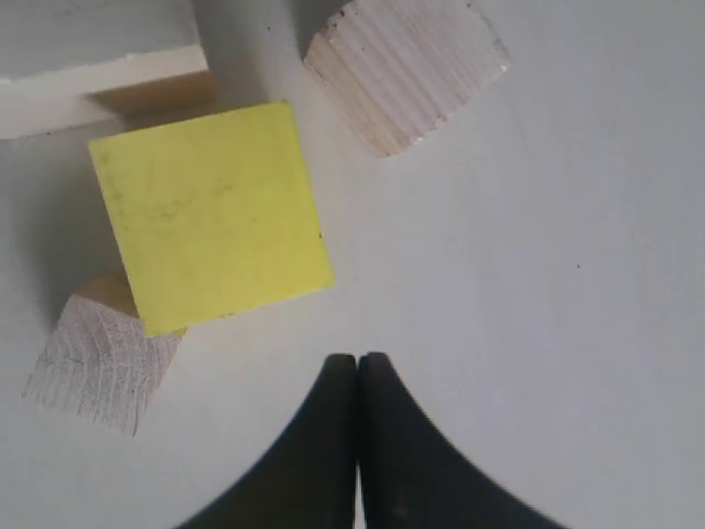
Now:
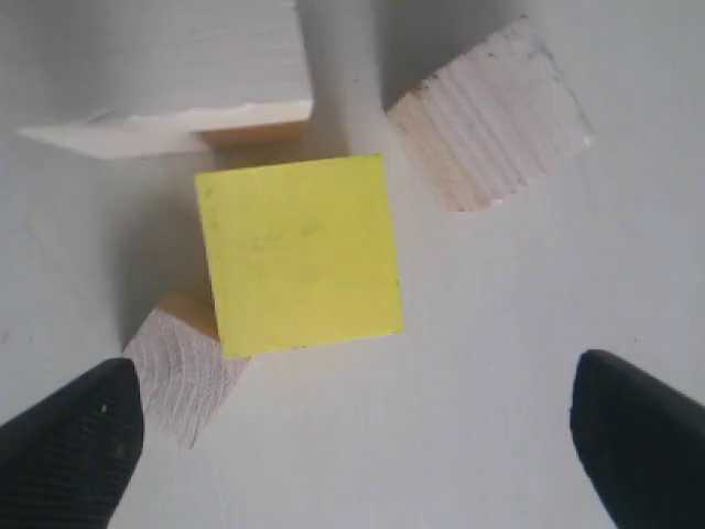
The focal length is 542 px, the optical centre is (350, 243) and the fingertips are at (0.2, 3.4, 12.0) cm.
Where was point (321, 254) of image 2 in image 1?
[235, 214]
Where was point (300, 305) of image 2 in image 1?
[220, 272]
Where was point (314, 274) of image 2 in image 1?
[231, 237]
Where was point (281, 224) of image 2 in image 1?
[189, 186]
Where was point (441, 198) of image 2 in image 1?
[366, 144]
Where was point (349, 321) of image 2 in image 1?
[274, 282]
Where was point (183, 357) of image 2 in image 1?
[111, 342]
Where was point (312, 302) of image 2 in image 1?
[232, 267]
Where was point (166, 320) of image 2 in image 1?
[87, 305]
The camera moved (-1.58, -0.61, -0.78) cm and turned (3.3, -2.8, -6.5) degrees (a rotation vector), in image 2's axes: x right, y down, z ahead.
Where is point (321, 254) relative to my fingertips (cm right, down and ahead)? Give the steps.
In image 1: (235, 214)
Lens distortion: small
With the camera's turn undone = (235, 214) rotated by (-3.3, 2.8, 6.5) degrees = (265, 234)
Disparity in x = 265 − 321 = -56 px
Pixels from centre = 265 − 350 = -85 px
Depth = (focal length × move right − pixels from centre × move ahead) ÷ disparity = (542 × (-1.58) − (-85) × (-0.78)) ÷ (-56) = (-856.36 − 66.3) ÷ (-56) = -922.66 ÷ (-56) = 16.5 cm
Right of the camera = (x − centre x) × depth ÷ focal length = (321 − 350) × 16.5 ÷ 542 = -0.9 cm
Down from the camera = (y − centre y) × depth ÷ focal length = (254 − 243) × 16.5 ÷ 542 = 0.3 cm
Offset = (right, down, depth) − fingertips = (-0.9, 0.3, 16.5) − (0.2, 3.4, 12.0) = (-1.1, -3.1, 4.5) cm
Between the fingers? no
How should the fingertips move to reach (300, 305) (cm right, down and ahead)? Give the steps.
In image 1: (220, 272)
Lens distortion: small
With the camera's turn undone = (220, 272) rotated by (-3.3, 2.8, 6.5) degrees = (243, 290)
Disparity in x = 243 − 300 = -57 px
Pixels from centre = 243 − 350 = -107 px
Depth = (focal length × move right − pixels from centre × move ahead) ÷ disparity = (542 × (-1.58) − (-107) × (-0.78)) ÷ (-57) = (-856.36 − 83.46) ÷ (-57) = -939.82 ÷ (-57) = 16.5 cm
Right of the camera = (x − centre x) × depth ÷ focal length = (300 − 350) × 16.5 ÷ 542 = -1.5 cm
Down from the camera = (y − centre y) × depth ÷ focal length = (305 − 243) × 16.5 ÷ 542 = 1.9 cm
Offset = (right, down, depth) − fingertips = (-1.5, 1.9, 16.5) − (0.2, 3.4, 12.0) = (-1.7, -1.5, 4.5) cm
Between the fingers? no
